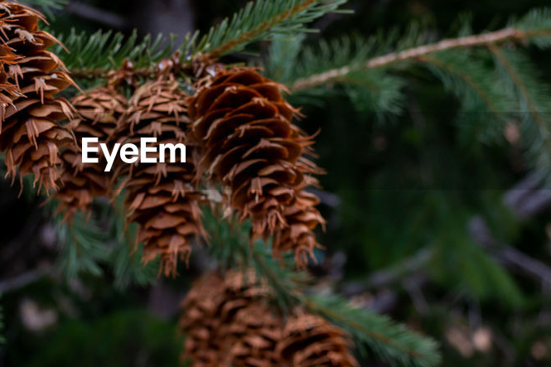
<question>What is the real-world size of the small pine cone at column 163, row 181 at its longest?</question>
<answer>close to 6.3 centimeters</answer>
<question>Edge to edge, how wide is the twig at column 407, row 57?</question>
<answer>It measures about 0.4 centimeters.</answer>
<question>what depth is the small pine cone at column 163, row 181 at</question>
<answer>The small pine cone at column 163, row 181 sits about 31.5 centimeters away.</answer>
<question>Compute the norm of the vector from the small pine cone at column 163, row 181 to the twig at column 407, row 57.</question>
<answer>16.8 centimeters or so.</answer>
